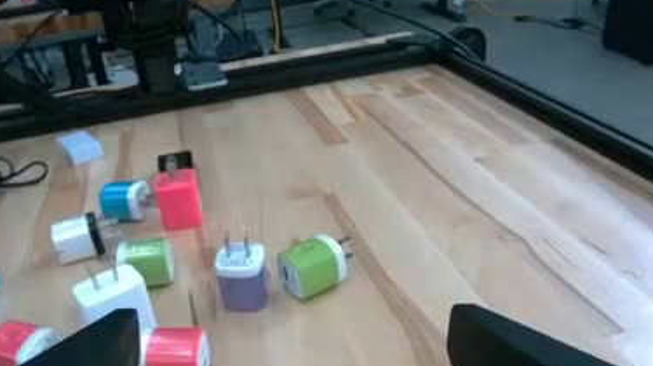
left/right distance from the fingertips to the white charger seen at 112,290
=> 0.096 m to the left
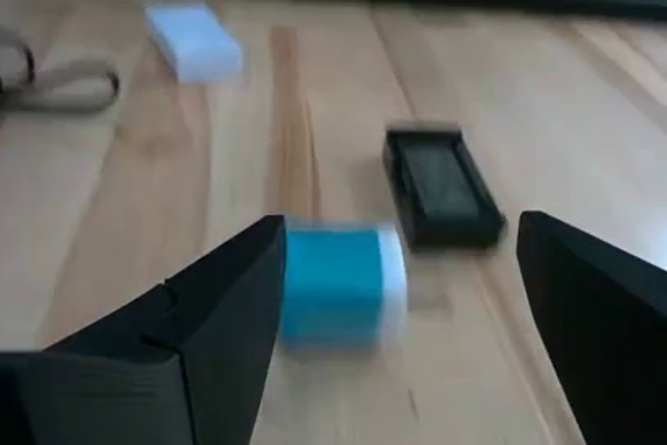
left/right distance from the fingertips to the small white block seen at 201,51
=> 0.093 m to the left
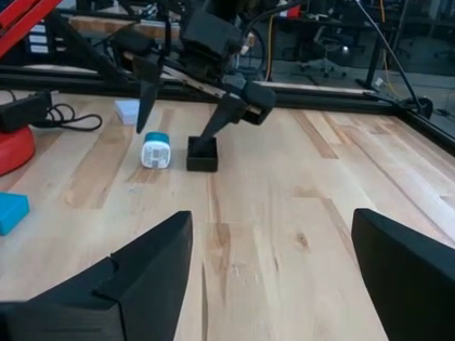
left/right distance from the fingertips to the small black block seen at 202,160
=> 0.062 m to the left
